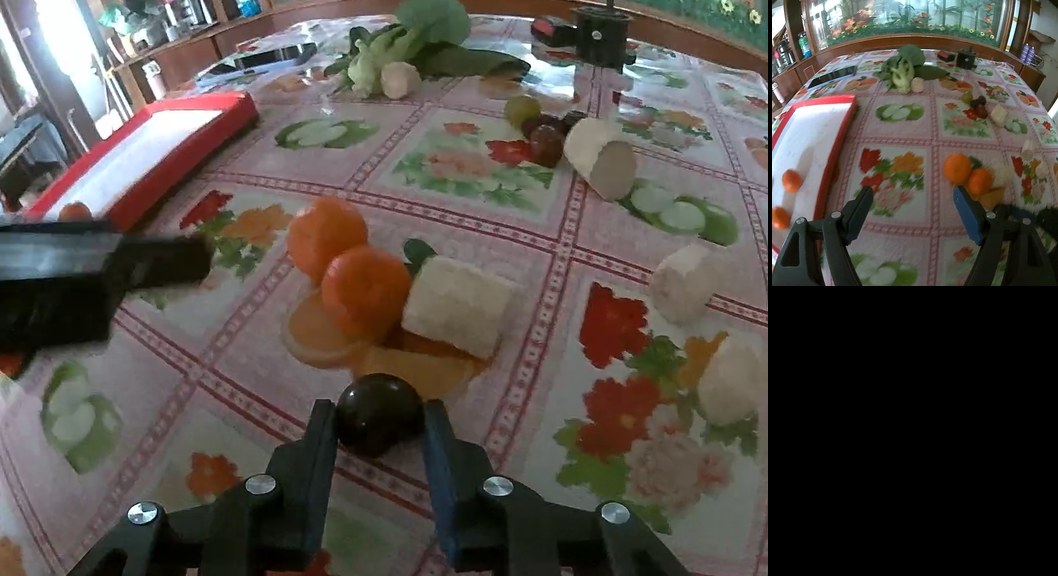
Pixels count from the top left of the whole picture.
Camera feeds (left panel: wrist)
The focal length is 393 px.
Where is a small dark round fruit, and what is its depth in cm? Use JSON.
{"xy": [377, 420], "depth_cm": 11.3}
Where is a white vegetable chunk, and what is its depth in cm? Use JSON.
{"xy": [456, 305], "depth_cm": 13.0}
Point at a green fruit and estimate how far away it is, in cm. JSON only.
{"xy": [522, 110], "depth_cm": 22.2}
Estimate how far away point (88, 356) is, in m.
0.180
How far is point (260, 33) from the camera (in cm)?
119.4
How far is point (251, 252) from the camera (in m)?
0.200
